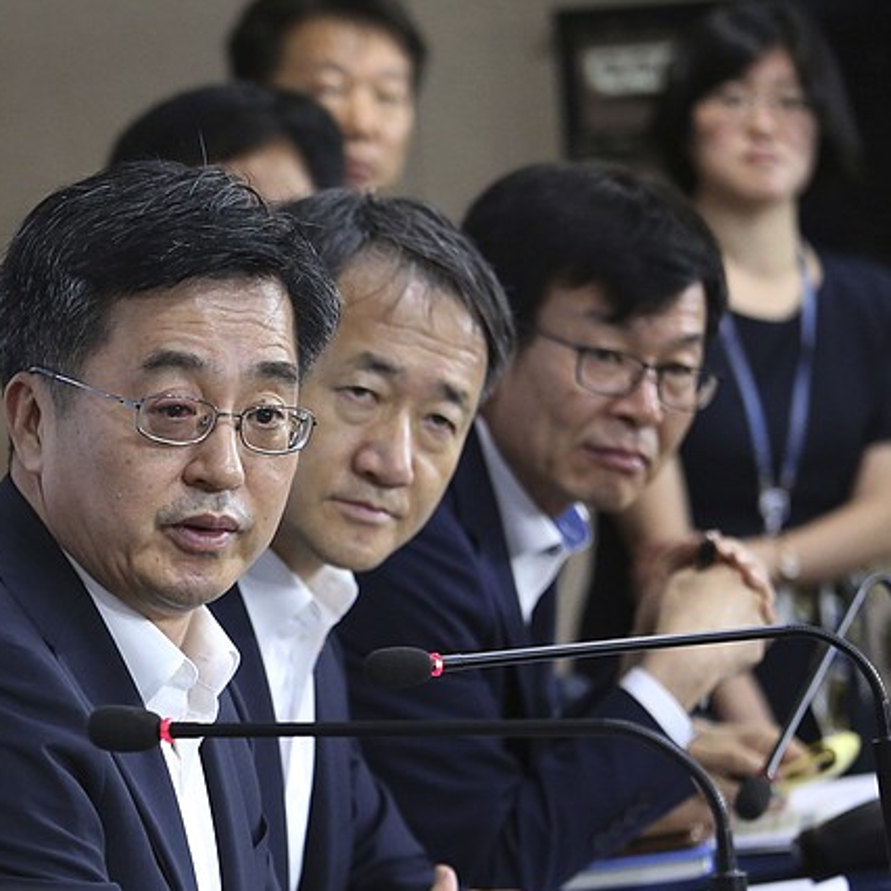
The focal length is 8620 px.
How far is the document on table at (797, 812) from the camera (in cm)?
504.8
